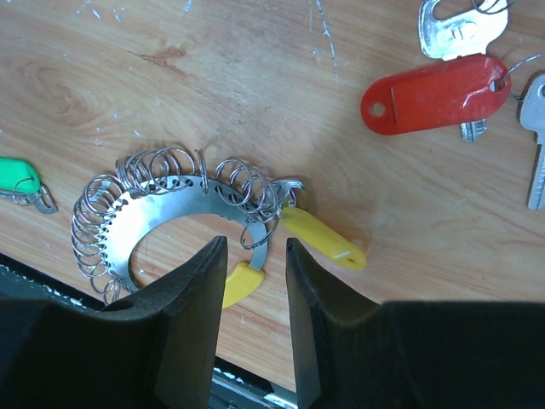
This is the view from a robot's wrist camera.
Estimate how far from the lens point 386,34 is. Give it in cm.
11.6 centimetres
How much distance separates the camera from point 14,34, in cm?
16.3 centimetres
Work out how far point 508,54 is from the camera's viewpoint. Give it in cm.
10.8 centimetres
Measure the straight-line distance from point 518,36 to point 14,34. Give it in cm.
21.7 centimetres
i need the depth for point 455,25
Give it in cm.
10.8 centimetres
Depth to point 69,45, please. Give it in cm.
15.7 centimetres
